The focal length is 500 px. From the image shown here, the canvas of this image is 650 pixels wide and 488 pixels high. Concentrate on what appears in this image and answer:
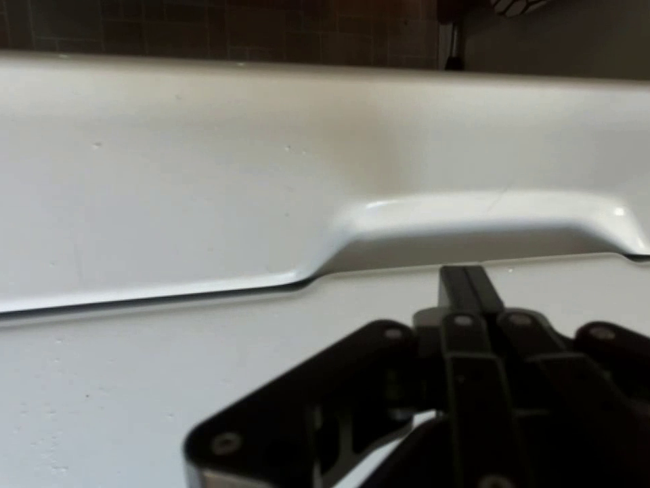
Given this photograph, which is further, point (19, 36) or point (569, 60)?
point (19, 36)

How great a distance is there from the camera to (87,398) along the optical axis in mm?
180

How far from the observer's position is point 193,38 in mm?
1006

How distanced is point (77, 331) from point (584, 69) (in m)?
0.692

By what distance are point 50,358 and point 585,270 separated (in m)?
0.215

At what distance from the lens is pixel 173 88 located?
169 millimetres

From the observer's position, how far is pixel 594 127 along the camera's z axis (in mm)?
205

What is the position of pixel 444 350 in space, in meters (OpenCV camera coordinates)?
(0.027, 0.024, 0.109)

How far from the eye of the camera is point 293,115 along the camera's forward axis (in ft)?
0.586

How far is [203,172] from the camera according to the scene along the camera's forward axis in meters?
0.176

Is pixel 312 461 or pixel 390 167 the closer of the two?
pixel 312 461

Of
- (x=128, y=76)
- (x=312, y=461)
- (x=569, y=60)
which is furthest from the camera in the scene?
(x=569, y=60)

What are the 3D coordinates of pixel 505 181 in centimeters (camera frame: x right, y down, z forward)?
(7.5, -2.6, 20.2)

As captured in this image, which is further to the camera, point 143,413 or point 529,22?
point 529,22

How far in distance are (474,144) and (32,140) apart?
15.5 centimetres

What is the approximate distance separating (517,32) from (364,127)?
73.5cm

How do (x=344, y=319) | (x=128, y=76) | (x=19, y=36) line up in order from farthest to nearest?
(x=19, y=36) → (x=344, y=319) → (x=128, y=76)

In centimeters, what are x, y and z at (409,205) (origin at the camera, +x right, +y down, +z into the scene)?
(3.4, -1.6, 19.7)

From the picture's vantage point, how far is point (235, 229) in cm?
18.3

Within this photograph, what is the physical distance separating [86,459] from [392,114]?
16.6 centimetres

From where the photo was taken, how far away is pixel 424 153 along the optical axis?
7.55 inches

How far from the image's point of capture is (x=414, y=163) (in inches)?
7.55

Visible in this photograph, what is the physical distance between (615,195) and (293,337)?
0.156 meters
